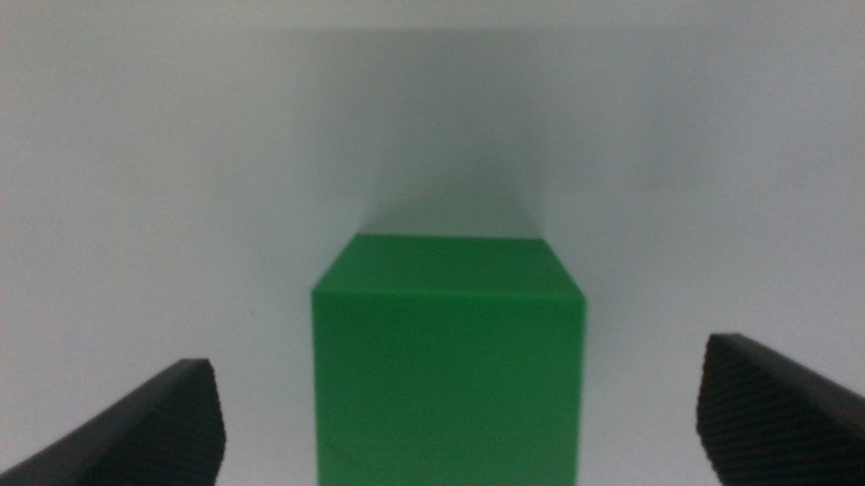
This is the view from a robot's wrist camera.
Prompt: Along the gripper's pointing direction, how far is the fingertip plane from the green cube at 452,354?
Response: 0.9 centimetres

